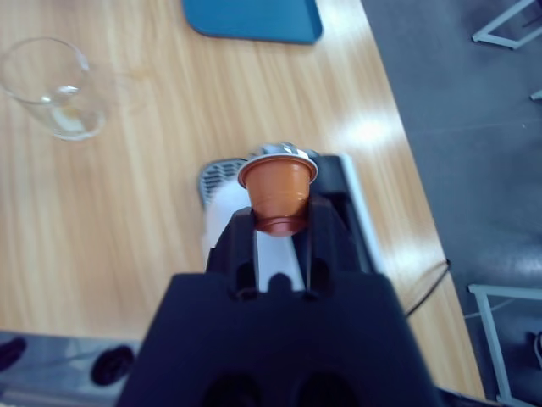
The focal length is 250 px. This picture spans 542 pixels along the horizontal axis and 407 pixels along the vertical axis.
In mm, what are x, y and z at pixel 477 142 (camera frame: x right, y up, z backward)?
(1428, 519, -1785)

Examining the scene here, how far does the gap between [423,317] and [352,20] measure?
1.868 feet

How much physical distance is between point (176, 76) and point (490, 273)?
2.05 meters

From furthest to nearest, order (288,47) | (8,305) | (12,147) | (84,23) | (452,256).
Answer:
(452,256)
(288,47)
(84,23)
(12,147)
(8,305)

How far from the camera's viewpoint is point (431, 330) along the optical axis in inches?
16.89

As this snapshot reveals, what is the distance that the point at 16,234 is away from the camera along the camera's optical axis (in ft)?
0.85

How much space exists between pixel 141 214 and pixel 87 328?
13.5 centimetres

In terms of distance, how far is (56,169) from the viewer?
28.2cm

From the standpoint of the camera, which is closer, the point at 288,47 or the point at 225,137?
the point at 225,137

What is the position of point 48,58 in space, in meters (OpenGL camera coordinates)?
(-0.238, 0.163, -0.250)

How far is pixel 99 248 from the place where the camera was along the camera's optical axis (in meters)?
0.28

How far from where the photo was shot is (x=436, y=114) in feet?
5.51

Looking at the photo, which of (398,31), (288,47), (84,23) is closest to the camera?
(84,23)

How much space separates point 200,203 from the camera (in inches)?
13.07

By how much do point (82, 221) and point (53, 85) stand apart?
161 millimetres

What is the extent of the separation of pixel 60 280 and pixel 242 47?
1.311 feet

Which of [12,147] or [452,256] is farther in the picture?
[452,256]

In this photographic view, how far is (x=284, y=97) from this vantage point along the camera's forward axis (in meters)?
0.41

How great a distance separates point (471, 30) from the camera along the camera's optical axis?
203.4 cm

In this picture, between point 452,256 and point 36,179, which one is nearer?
point 36,179

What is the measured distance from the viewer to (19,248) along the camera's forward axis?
258 mm

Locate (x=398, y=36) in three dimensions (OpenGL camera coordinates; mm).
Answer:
(816, 1214, -1685)

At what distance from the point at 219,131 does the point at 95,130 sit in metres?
0.15
